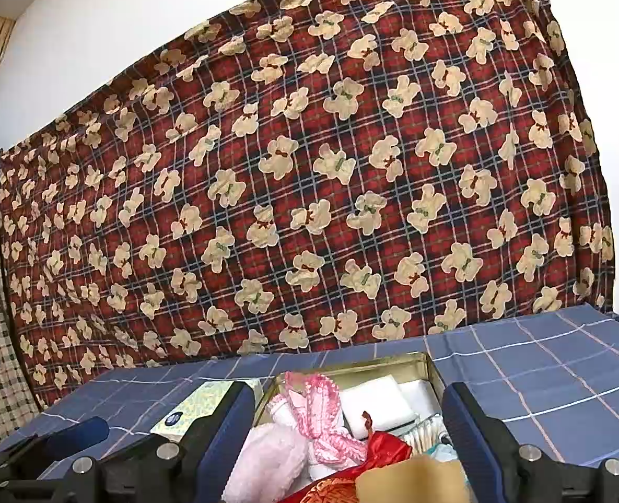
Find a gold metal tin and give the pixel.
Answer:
(435, 376)

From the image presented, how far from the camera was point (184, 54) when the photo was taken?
578mm

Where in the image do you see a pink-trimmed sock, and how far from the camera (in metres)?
(315,412), 0.236 metres

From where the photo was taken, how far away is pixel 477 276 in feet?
1.688

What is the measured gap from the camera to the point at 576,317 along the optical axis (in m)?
0.414

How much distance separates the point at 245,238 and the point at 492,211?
0.441 meters

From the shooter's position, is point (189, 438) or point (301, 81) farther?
point (301, 81)

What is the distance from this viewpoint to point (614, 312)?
410mm

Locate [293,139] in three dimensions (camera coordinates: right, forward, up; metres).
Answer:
(-0.030, 0.535, 0.195)

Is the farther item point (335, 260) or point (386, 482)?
point (335, 260)

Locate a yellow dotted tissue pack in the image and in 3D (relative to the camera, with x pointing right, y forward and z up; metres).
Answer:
(197, 405), at (-0.136, 0.328, -0.172)

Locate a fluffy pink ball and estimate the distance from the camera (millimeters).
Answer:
(265, 470), 167 millimeters

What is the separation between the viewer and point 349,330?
1.894ft

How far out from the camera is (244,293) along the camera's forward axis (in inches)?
23.22

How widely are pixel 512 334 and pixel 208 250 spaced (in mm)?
560

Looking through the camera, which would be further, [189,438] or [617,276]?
[617,276]

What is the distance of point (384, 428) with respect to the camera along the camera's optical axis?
224 millimetres

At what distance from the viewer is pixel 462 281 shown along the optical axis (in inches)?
20.61

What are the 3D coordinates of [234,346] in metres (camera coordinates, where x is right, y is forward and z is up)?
(-0.155, 0.616, -0.187)

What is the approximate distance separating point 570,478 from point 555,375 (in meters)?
0.347

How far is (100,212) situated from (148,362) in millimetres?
376
